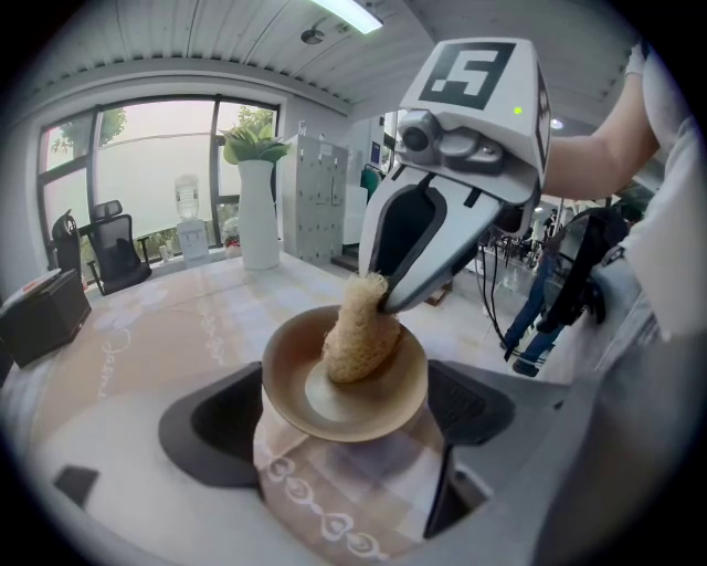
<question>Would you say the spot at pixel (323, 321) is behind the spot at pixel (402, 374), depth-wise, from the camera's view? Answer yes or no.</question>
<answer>Yes.</answer>
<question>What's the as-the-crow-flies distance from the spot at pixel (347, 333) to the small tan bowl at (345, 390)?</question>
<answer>Approx. 55 mm.</answer>
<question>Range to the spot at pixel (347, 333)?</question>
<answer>Approx. 123 mm.</answer>
